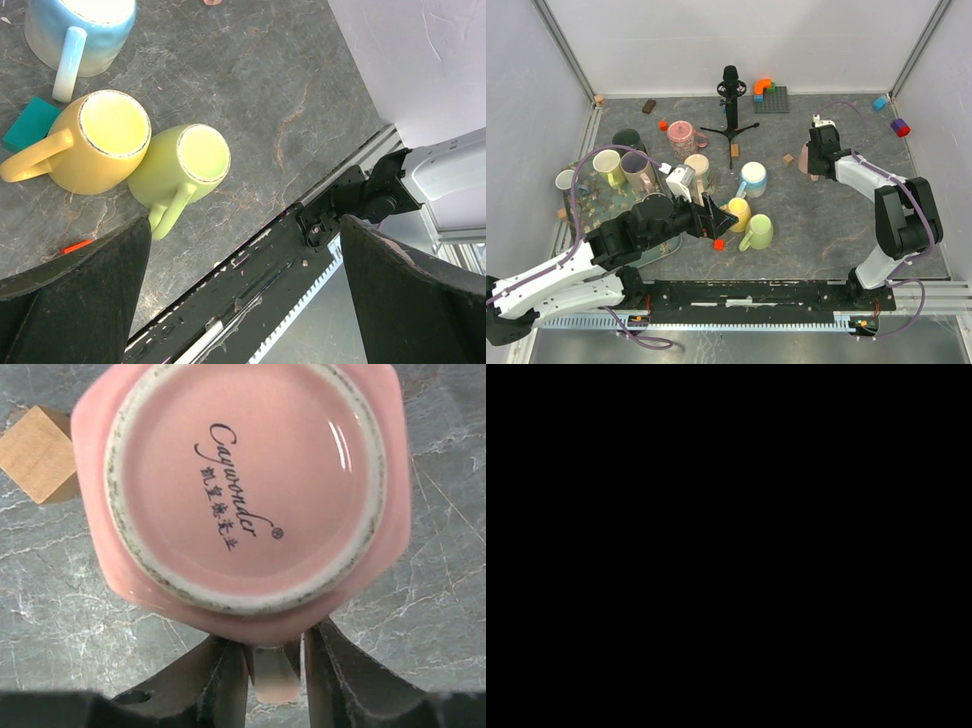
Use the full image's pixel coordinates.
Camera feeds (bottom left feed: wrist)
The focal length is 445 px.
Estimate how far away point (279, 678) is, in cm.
12.5
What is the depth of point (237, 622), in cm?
9.3
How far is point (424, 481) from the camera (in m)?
0.188
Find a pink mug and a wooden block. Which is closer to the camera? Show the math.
Pink mug: at (243, 470), depth ≈ 8.4 cm
Wooden block: at (34, 454), depth ≈ 15.2 cm
Depths: 8.4 < 15.2
Closer: pink mug
